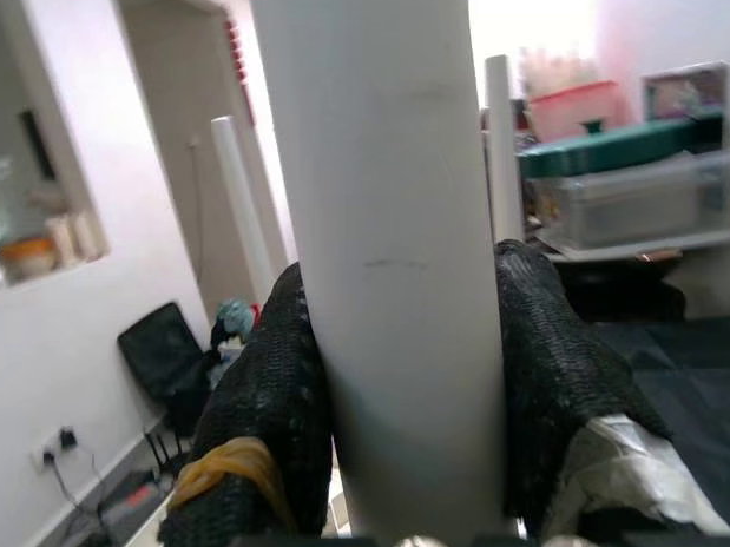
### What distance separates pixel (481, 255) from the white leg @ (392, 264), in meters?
0.013 m

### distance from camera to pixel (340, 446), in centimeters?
7.3 cm

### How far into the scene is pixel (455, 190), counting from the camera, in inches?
2.4 in

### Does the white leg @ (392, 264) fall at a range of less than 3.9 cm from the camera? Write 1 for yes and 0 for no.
0

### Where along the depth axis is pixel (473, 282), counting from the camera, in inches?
2.5 in

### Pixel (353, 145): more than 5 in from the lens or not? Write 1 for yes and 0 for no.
0

